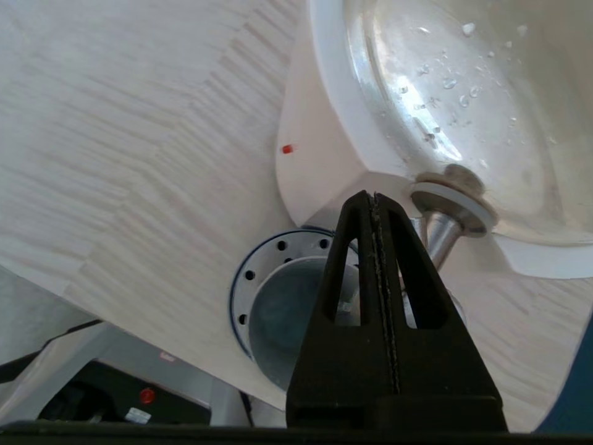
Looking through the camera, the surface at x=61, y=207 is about 0.356 m away.
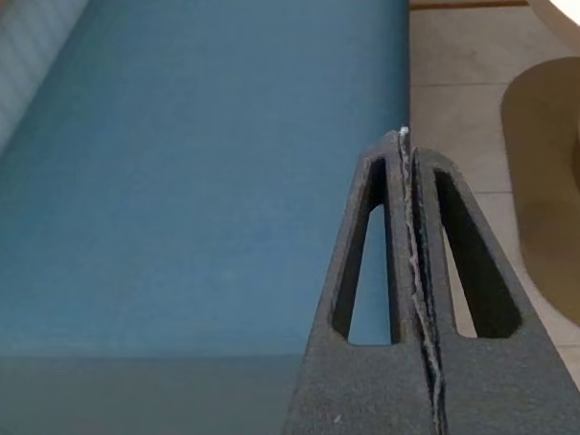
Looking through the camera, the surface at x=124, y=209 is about 0.713 m away.
